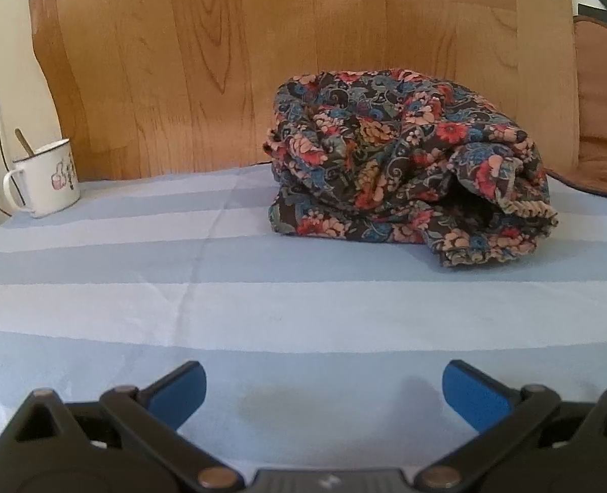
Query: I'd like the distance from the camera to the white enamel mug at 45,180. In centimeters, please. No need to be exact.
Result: roughly 38cm
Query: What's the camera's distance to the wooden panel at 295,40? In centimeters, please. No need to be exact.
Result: roughly 41cm
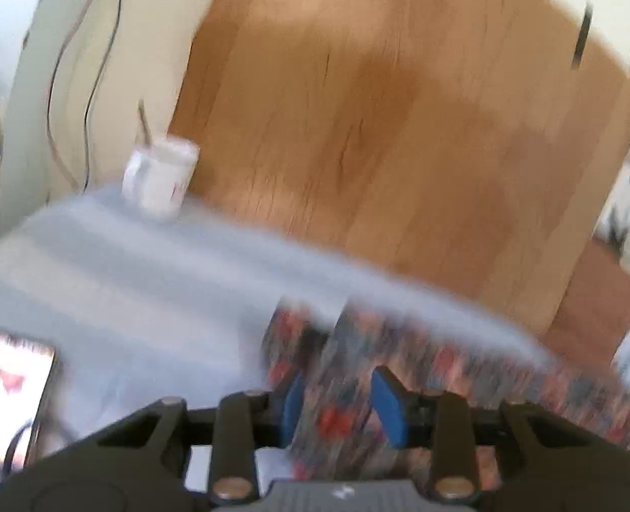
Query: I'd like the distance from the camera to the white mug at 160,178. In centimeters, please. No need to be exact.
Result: roughly 41cm
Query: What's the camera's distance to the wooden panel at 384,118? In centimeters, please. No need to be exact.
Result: roughly 51cm
